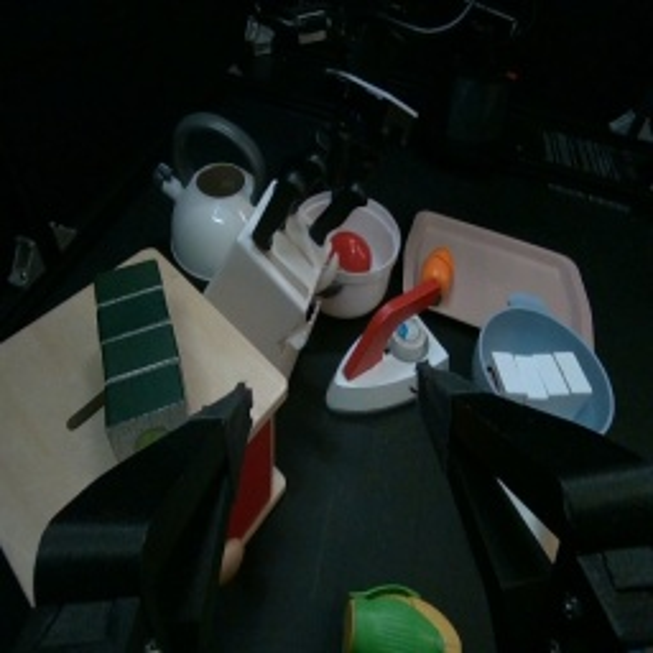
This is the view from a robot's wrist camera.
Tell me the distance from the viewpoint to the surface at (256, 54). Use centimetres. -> 86.4 centimetres
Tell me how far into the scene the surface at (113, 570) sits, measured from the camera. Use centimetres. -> 5.9 centimetres
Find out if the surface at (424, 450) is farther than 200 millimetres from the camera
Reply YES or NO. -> YES
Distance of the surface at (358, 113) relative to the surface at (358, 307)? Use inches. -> 7.3 inches
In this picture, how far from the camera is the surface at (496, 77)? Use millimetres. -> 649 millimetres
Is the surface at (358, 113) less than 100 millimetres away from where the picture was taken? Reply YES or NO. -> NO
